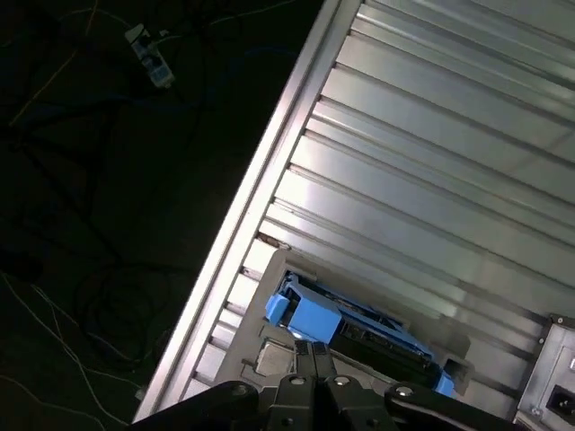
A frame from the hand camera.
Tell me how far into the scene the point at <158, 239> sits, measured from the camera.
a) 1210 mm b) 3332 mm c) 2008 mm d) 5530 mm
a
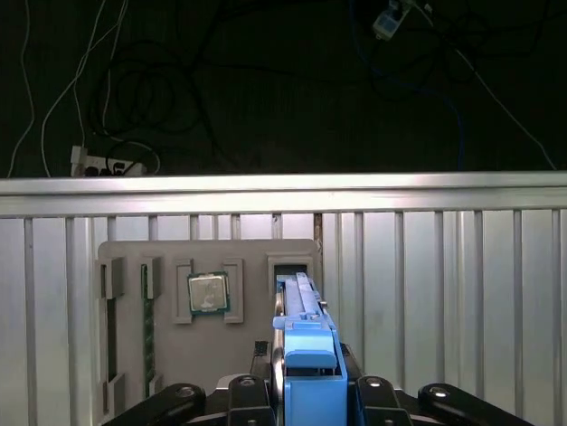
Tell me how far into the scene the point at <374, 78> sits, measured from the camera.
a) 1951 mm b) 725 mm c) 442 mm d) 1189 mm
d
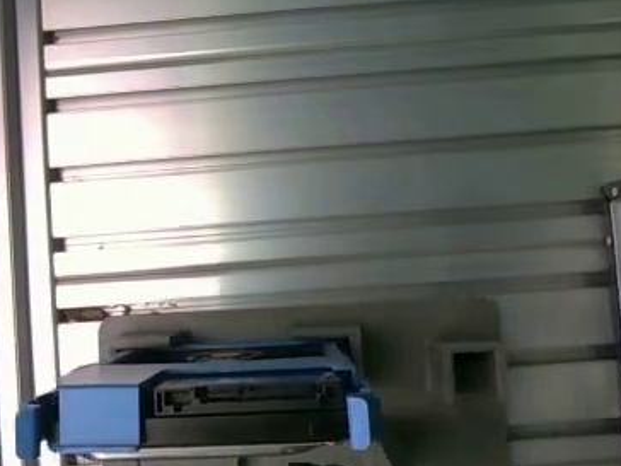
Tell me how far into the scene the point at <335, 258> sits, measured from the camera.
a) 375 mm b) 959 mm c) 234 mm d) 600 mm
a
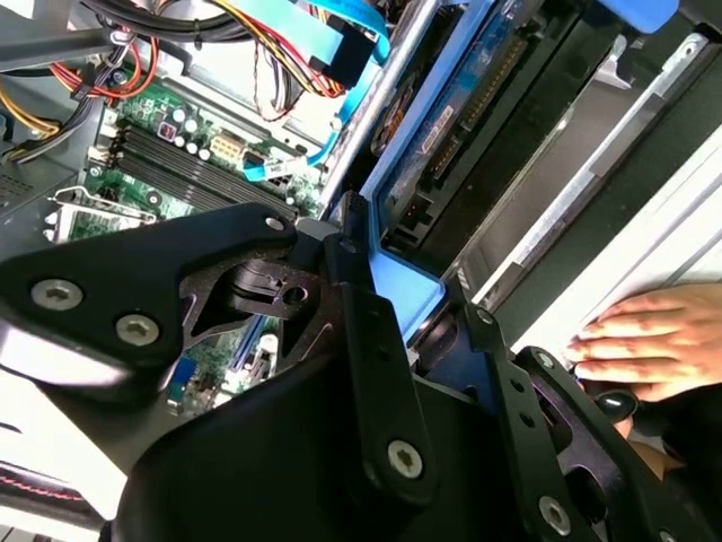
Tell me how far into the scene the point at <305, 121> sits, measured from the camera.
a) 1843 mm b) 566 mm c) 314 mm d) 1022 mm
c
